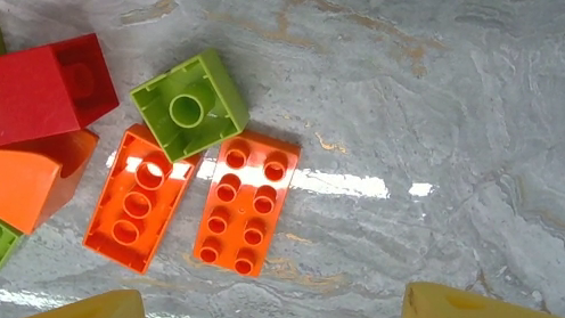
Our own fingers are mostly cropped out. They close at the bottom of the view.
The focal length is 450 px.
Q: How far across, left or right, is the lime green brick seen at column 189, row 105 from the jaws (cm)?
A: Left by 3 cm
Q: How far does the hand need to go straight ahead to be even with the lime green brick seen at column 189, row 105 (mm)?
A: 89 mm
